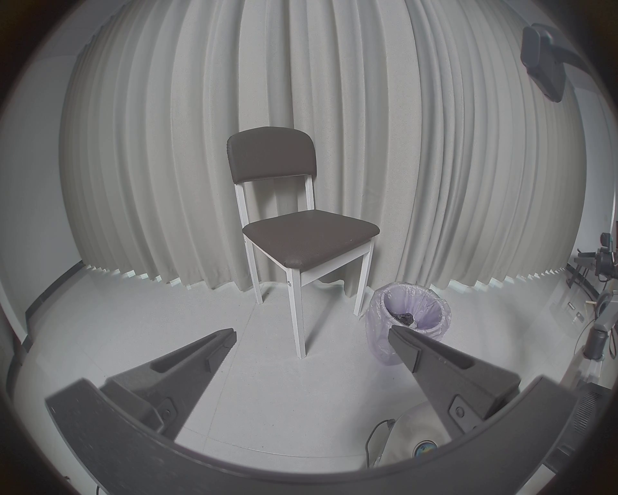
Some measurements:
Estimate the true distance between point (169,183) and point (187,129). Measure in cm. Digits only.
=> 28.3
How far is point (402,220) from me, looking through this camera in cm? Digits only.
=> 67.0
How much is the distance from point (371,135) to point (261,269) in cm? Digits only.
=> 84.0
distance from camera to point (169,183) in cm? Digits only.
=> 65.8
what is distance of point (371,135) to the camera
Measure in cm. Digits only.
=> 52.8
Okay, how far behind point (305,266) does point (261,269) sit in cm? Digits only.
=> 54.8
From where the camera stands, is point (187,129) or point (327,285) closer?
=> point (187,129)
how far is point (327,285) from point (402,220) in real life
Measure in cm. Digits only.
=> 53.8
